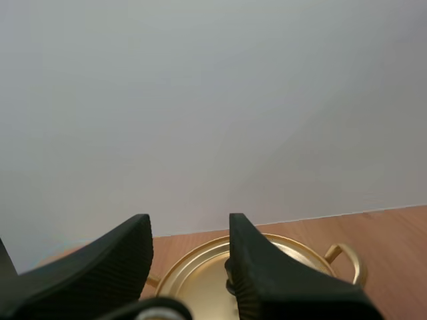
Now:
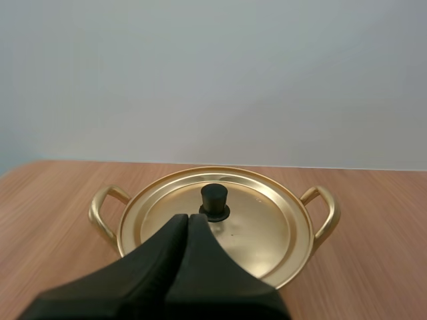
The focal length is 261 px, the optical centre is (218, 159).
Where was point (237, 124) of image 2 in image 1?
[252, 186]
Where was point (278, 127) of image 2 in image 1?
[291, 182]
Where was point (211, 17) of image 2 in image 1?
[211, 99]
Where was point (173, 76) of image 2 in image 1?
[185, 153]
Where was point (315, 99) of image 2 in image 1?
[321, 150]
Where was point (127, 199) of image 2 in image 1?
[157, 282]
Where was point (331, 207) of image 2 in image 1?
[356, 263]
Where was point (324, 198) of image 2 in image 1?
[347, 255]
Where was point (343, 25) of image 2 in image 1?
[330, 83]
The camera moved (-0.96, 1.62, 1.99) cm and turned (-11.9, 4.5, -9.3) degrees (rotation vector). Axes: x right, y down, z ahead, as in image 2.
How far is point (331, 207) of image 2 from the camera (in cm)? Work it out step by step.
Match in image 1: (356, 263)
Lens distortion: small
With the camera's turn undone = (356, 263) rotated by (11.9, -4.5, 9.3) degrees = (311, 219)
Disparity in x = 311 - 331 = -20 px
Pixels from centre = 311 - 218 = 93 px
Depth = (focal length * move right - pixels from centre * move ahead) / disparity = (261 * (-0.96) - 93 * 1.99) / (-20) = (-250.56 - 185.07) / (-20) = -435.63 / (-20) = 21.8 cm
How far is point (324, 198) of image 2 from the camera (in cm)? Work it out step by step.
Match in image 1: (347, 255)
Lens distortion: small
With the camera's turn undone = (347, 255) rotated by (11.9, -4.5, 9.3) degrees = (305, 211)
Disparity in x = 305 - 324 = -19 px
Pixels from centre = 305 - 218 = 87 px
Depth = (focal length * move right - pixels from centre * move ahead) / disparity = (261 * (-0.96) - 87 * 1.99) / (-19) = (-250.56 - 173.13) / (-19) = -423.69 / (-19) = 22.3 cm
